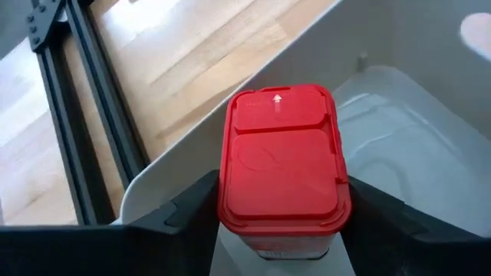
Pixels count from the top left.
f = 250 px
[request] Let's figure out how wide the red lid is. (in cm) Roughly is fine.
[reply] I'd put it at 5 cm.
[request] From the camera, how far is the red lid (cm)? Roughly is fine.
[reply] The depth is 9 cm.
